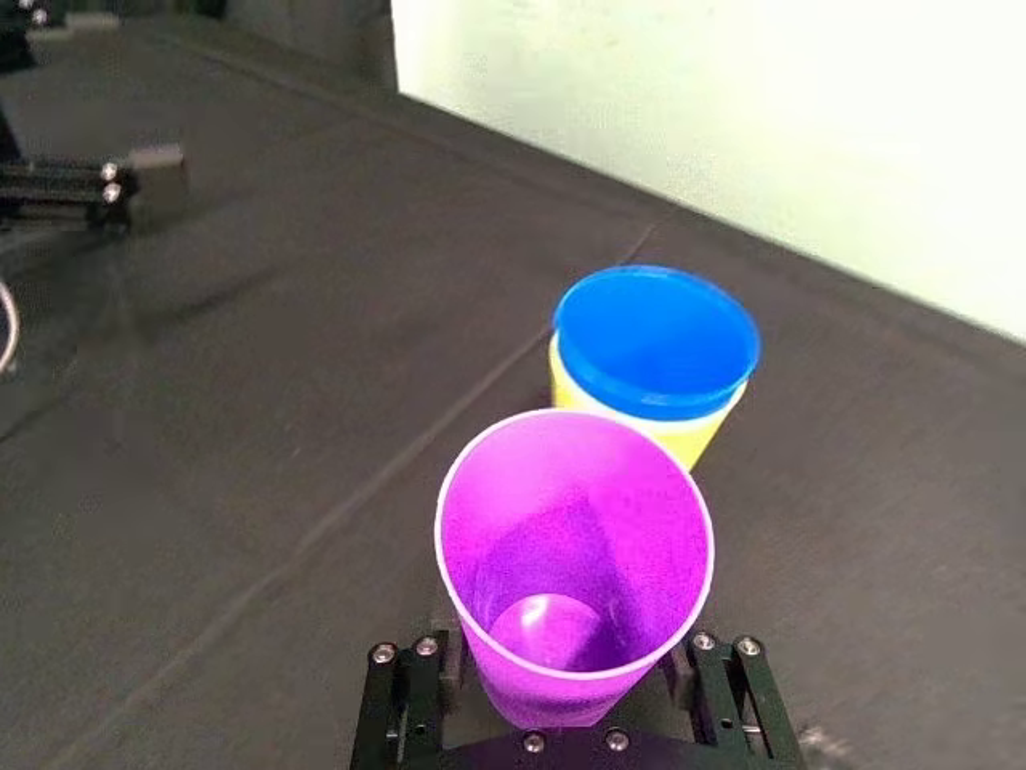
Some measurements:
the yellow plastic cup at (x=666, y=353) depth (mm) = 235
